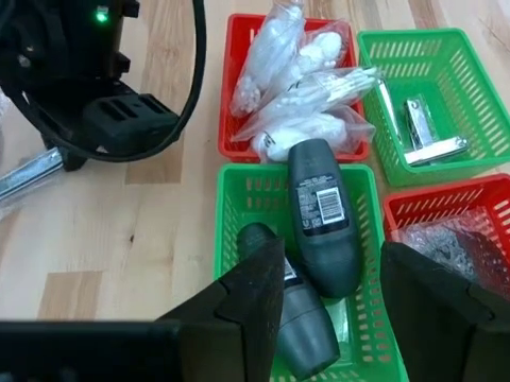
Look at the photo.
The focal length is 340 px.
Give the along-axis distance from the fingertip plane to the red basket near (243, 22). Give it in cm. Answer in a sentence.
Ignoring sideways offset, the red basket near (243, 22) is ahead of the fingertips along the approach axis by 25.7 cm.
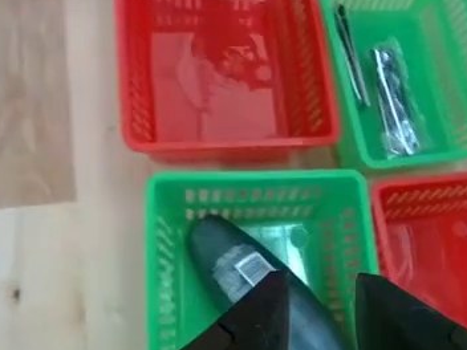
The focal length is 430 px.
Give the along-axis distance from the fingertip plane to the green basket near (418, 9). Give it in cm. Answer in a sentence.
Ignoring sideways offset, the green basket near (418, 9) is ahead of the fingertips along the approach axis by 26.7 cm.
